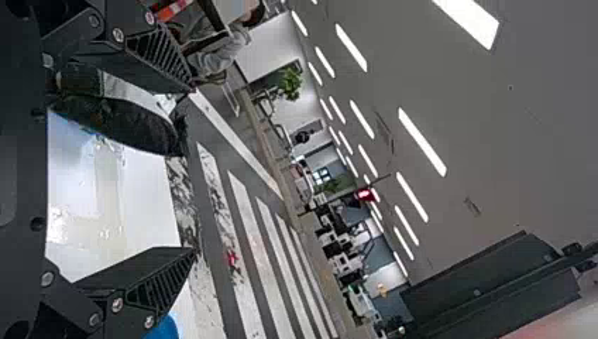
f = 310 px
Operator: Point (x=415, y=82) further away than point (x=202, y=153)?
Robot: yep
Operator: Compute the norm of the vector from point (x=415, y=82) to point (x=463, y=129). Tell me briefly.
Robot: Somewhere around 95 cm.
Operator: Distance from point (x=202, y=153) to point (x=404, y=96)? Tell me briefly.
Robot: roughly 296 cm
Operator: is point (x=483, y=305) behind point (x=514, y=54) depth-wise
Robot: nope
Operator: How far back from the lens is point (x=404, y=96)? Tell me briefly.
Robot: It's 450 cm away.
